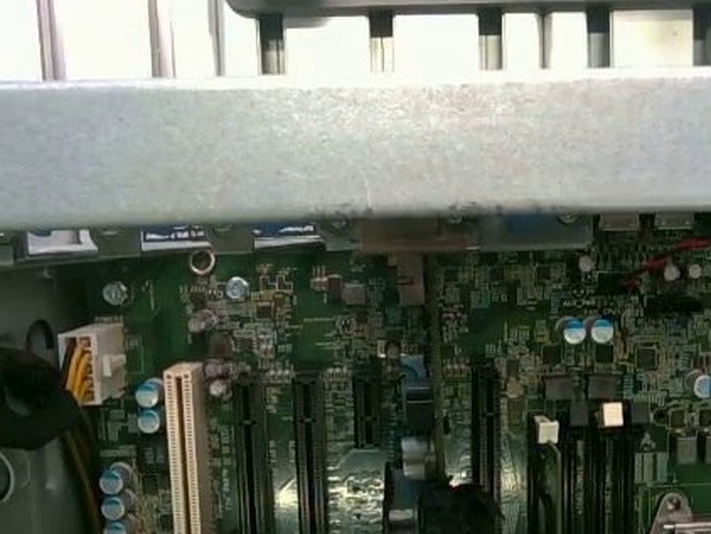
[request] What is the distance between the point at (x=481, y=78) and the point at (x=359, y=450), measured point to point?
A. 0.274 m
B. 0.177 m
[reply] B
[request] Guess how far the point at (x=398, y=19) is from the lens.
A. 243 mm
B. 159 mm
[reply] A
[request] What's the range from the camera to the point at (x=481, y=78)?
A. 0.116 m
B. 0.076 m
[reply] B
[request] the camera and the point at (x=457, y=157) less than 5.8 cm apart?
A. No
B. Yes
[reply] A
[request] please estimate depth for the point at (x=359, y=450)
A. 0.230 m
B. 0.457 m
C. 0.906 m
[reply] A
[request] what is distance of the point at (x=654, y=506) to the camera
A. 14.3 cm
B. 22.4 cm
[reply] B
